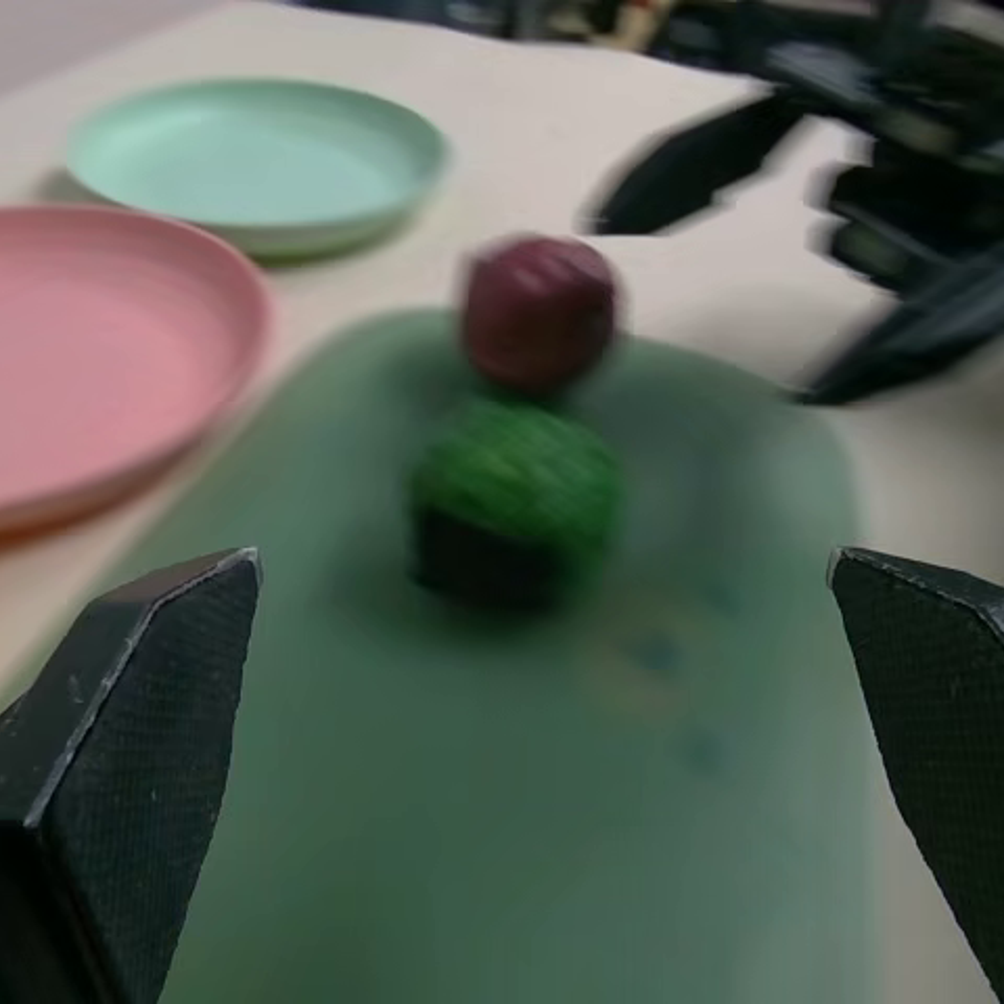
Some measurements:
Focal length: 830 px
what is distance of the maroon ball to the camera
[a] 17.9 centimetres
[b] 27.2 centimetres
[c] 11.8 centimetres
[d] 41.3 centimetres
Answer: [b]
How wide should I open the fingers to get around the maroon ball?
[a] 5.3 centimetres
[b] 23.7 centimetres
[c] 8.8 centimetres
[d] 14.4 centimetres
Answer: [a]
